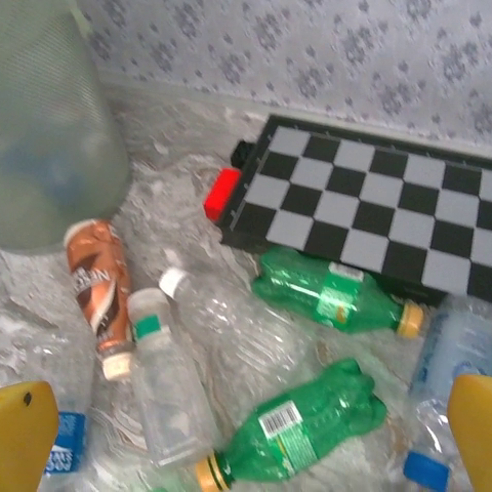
To move the view from the green bottle at pixel x=293, y=429 over to the yellow cap at pixel x=412, y=315, should the frame pan left or right? Right
After rotating the photo 90 degrees clockwise, is the green bottle at pixel x=293, y=429 lower or higher than the yellow cap at pixel x=412, y=315? Higher
